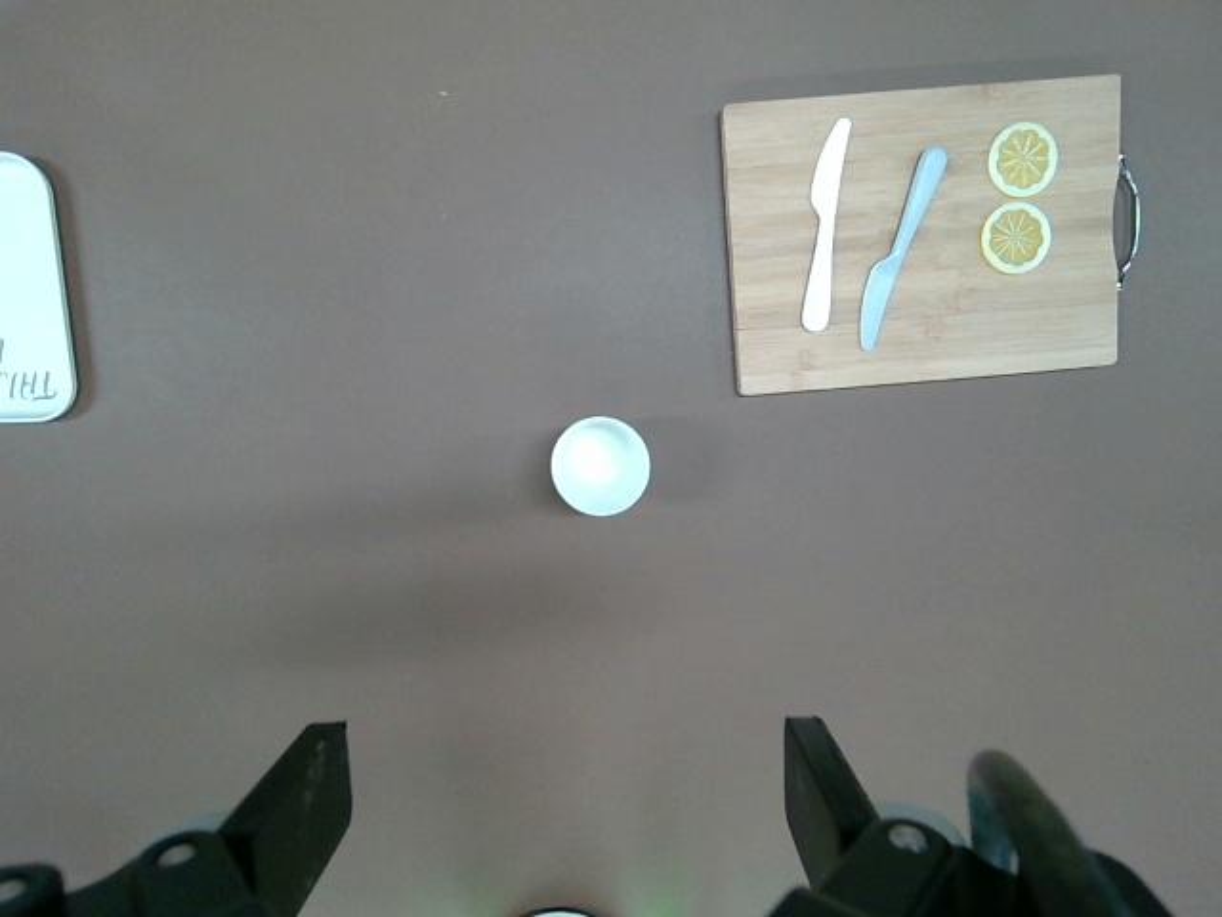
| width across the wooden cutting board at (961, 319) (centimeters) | 32.8 |
